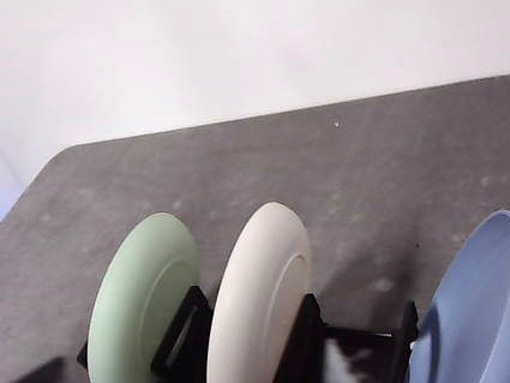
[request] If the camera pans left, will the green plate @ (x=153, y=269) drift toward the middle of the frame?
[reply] Yes
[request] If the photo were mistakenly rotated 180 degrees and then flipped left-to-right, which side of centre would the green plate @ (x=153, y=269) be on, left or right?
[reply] Left
